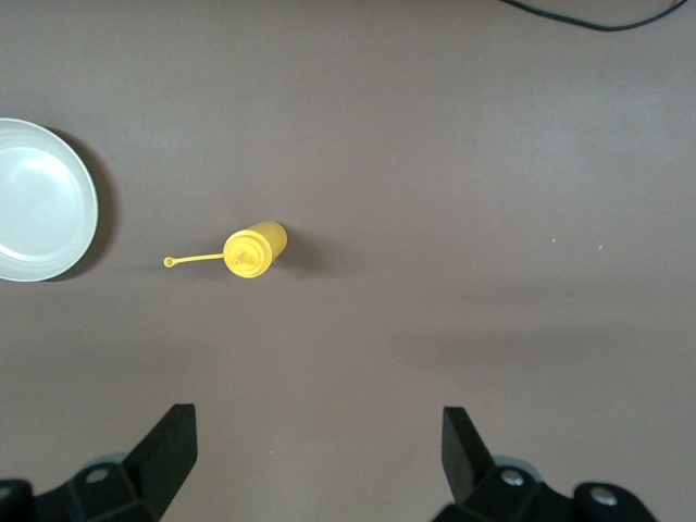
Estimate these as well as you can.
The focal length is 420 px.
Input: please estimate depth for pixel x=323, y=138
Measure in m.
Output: about 0.533 metres
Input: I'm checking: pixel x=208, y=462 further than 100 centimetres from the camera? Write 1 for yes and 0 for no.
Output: 0
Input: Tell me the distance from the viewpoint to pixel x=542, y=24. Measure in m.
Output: about 0.517 metres
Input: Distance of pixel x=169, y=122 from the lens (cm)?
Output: about 52.8 centimetres
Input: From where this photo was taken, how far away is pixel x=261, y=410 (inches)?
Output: about 23.3 inches
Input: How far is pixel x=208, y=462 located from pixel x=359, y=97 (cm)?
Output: about 54.8 centimetres
